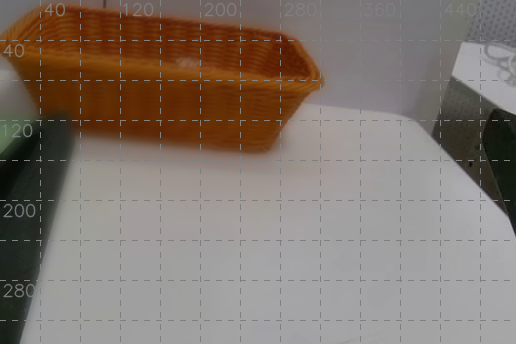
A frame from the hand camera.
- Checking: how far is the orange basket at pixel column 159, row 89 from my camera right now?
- 46.7 centimetres
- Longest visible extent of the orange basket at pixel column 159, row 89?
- 25.5 centimetres
